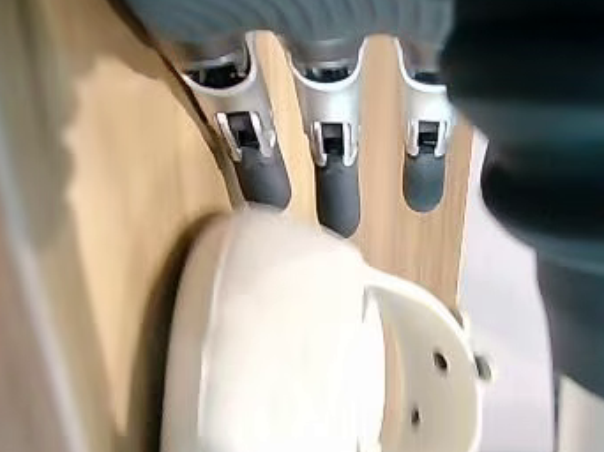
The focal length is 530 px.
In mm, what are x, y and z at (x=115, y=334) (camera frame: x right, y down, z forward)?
(-26, 16, 79)

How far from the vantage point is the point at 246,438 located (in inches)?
3.32

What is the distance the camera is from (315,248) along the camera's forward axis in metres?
0.11

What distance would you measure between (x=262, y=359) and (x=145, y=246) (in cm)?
2.6

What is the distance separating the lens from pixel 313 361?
0.307 feet

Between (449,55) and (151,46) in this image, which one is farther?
(151,46)

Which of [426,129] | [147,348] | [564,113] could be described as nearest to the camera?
[564,113]

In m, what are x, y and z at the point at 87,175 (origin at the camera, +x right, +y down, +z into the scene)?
(-0.028, -0.006, 0.077)

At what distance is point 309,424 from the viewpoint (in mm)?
90

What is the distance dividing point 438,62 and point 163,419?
70 mm

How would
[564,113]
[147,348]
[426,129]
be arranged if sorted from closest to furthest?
[564,113], [147,348], [426,129]

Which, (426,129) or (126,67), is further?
(426,129)

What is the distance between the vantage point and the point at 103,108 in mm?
84

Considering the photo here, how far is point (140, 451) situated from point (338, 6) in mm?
74

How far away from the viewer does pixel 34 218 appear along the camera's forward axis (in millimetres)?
67

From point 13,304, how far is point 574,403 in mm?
75

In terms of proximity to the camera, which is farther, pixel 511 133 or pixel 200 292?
pixel 200 292

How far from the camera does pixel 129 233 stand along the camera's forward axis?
3.41 inches

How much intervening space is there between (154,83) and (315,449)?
6.8 cm

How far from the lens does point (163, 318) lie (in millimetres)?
95

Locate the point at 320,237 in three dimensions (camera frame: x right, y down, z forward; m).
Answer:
(0.004, 0.003, 0.112)

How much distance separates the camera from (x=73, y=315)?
0.236 feet

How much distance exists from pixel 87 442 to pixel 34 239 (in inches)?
1.18
